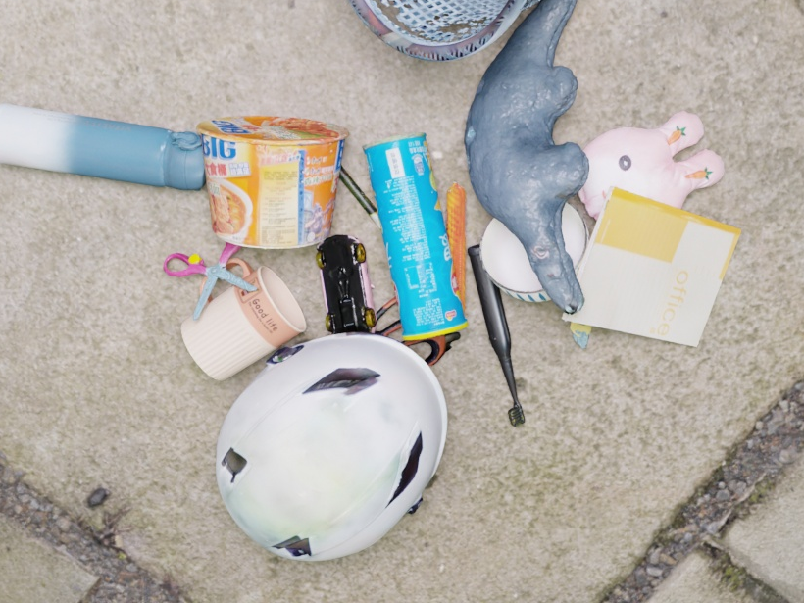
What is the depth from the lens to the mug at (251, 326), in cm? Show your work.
Edge pixels: (186, 349), (285, 283)
True span across the view ≈ 12.8 cm
Apparent span = sqrt((285 - 186)^2 + (349 - 283)^2) = 119 px
Focal length ≈ 900 px
Distance = focal length * true span / apparent span = 900 * 12.8 / 119 = 96.8 cm
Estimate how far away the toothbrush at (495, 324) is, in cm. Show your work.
Edge pixels: (477, 244), (521, 424)
True span across the view ≈ 20.8 cm
Apparent span = sqrt((521 - 477)^2 + (424 - 244)^2) = 185 px
Distance = focal length * true span / apparent span = 900 * 20.8 / 185 = 101.2 cm
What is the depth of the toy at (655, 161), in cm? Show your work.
Edge pixels: (579, 195), (721, 158)
True span across the view ≈ 15.9 cm
Apparent span = sqrt((721 - 579)^2 + (195 - 158)^2) = 147 px
Distance = focal length * true span / apparent span = 900 * 15.9 / 147 = 97.3 cm
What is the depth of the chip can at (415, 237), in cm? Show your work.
Edge pixels: (397, 137), (437, 337)
True span across the view ≈ 21.5 cm
Apparent span = sqrt((437 - 397)^2 + (337 - 137)^2) = 204 px
Distance = focal length * true span / apparent span = 900 * 21.5 / 204 = 94.9 cm
